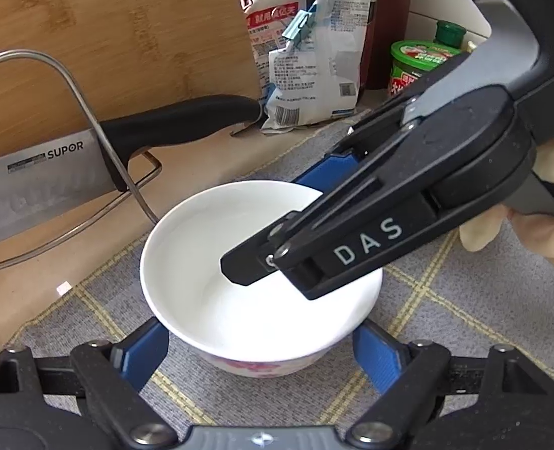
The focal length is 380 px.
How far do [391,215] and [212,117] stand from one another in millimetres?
186

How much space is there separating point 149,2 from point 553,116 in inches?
9.48

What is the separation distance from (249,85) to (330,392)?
0.238m

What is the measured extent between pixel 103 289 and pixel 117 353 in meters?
0.126

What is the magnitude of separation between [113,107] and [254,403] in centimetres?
19.2

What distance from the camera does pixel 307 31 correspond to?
31.7cm

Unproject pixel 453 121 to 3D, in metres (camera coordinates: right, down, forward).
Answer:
(0.050, -0.029, 0.095)

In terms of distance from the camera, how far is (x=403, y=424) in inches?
2.45

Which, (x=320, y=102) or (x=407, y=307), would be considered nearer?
(x=407, y=307)

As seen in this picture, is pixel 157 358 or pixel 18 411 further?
pixel 157 358

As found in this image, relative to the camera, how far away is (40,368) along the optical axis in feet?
0.271

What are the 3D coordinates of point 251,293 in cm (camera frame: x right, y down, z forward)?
(-1.3, 3.4, 18.8)

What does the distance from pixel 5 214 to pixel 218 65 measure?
0.186 metres

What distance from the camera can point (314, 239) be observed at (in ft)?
0.342

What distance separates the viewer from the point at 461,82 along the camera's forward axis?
115 millimetres

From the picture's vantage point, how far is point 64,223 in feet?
0.812

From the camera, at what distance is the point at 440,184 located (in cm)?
8.5

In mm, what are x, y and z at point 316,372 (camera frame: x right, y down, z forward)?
(21, 78, 188)

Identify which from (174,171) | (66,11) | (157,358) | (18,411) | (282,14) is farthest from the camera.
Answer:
(282,14)

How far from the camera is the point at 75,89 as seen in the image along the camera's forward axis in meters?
0.165

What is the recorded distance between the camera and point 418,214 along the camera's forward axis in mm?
90

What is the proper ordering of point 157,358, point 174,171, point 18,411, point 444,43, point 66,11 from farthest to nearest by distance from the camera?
point 444,43 → point 174,171 → point 66,11 → point 157,358 → point 18,411

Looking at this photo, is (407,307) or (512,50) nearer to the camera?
(512,50)
